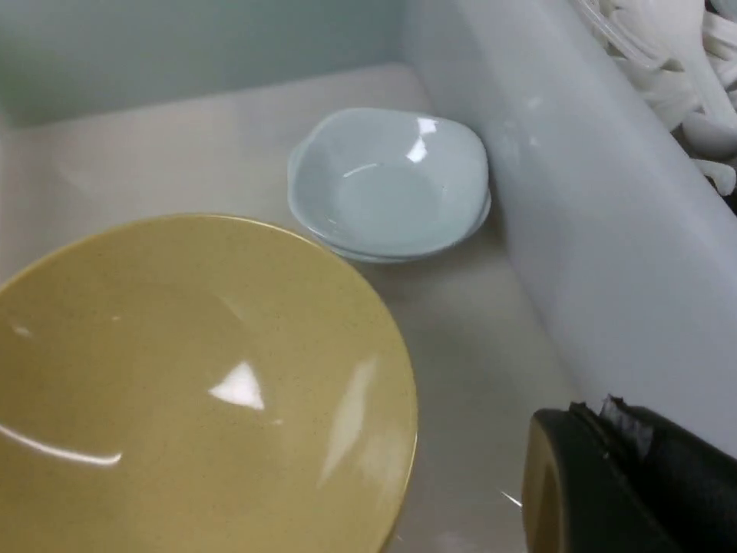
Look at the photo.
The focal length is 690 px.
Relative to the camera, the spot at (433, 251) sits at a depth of 44.0 centimetres.
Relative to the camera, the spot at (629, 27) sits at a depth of 51.1 centimetres.
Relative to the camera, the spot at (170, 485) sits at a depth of 34.6 centimetres.
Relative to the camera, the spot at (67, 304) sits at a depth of 34.6 centimetres.
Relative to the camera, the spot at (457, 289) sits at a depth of 46.4 centimetres.
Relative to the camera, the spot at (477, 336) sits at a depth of 44.1 centimetres.
